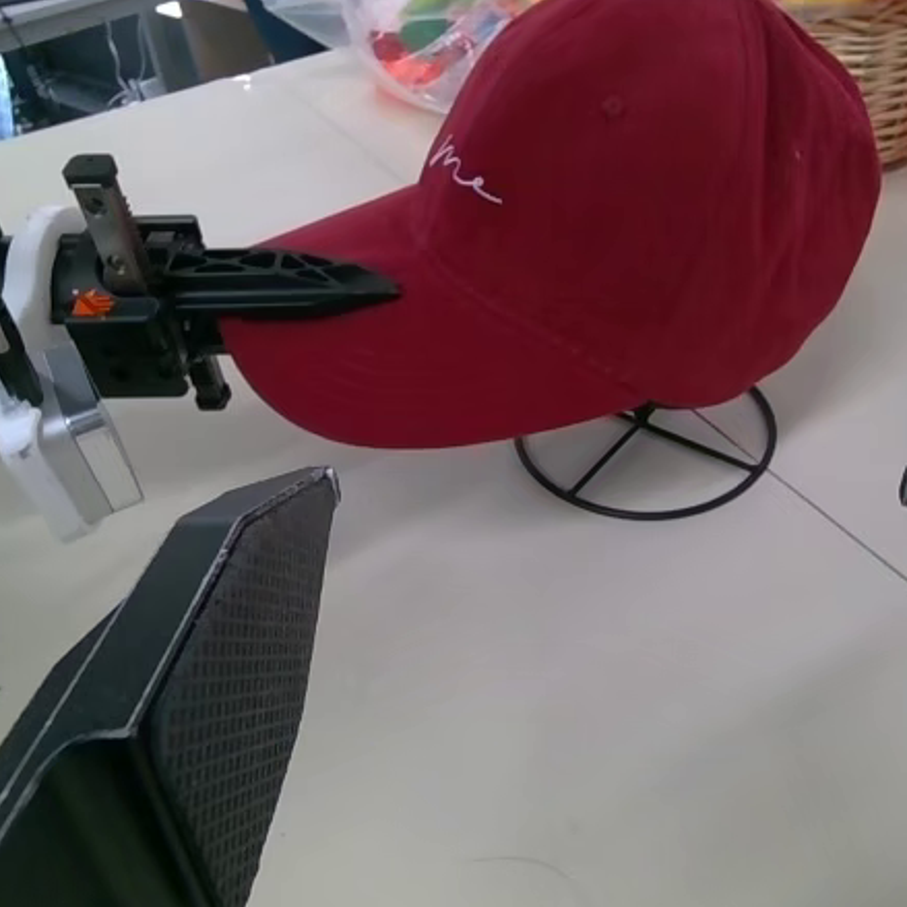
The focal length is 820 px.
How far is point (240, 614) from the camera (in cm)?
7.2
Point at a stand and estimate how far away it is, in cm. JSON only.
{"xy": [664, 515], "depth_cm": 34.9}
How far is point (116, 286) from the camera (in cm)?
25.9
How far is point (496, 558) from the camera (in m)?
0.341
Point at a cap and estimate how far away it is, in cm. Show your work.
Location: (627, 230)
Opposite edges: (374, 445), (812, 42)
Size in the image = sqrt((812 - 374)^2 + (445 - 42)^2) = 595 px
True size ≈ 21.7 cm
Distance from the camera = focal length * true size / size in the image = 820 * 21.7 / 595 = 29.9 cm
